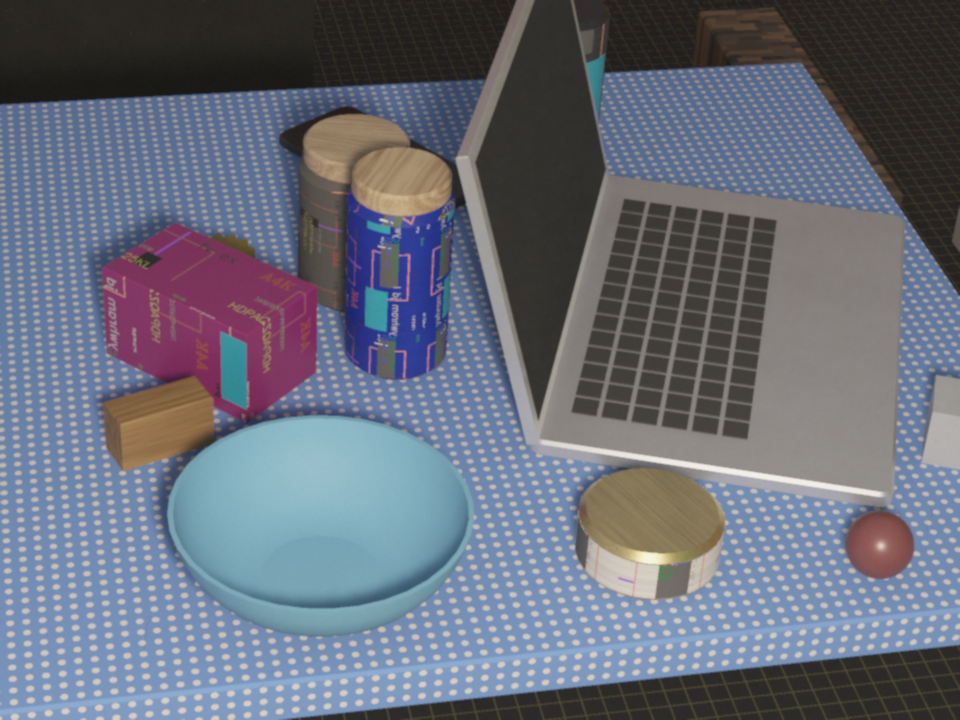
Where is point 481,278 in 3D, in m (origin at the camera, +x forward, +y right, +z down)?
(1.489, 0.001, -0.056)

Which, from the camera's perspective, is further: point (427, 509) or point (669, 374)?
point (669, 374)

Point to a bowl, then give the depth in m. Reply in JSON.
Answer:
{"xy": [320, 523], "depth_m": 1.260}

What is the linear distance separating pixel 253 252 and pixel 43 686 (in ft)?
1.370

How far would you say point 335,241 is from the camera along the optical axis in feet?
4.620

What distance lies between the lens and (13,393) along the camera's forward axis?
1355mm

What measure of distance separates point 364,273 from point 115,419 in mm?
181

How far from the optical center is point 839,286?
58.39 inches

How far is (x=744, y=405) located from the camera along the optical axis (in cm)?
136.4

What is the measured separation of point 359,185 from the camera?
51.76 inches

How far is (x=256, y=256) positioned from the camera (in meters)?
1.496

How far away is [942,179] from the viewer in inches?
134.63

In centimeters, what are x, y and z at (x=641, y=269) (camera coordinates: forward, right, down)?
(148.5, 11.2, -6.3)

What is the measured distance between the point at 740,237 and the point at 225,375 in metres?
0.405

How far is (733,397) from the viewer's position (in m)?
1.370

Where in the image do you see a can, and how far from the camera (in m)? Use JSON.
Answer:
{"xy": [649, 534], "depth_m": 1.222}

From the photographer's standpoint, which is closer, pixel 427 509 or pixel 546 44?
pixel 427 509

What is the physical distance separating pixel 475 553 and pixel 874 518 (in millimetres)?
232
